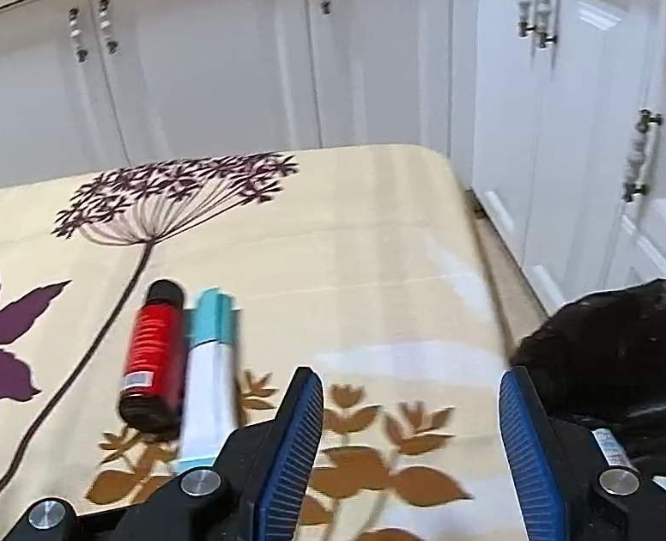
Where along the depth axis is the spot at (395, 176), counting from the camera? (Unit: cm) 31.6 cm
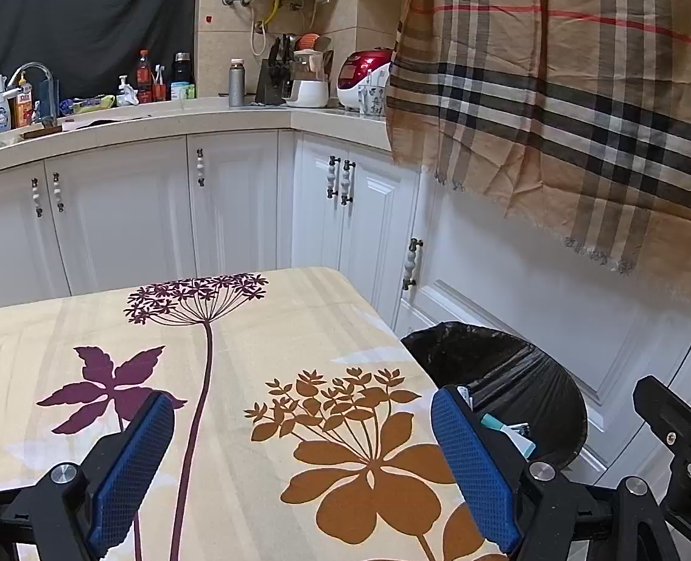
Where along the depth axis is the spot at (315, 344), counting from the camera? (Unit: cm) 34.8 cm
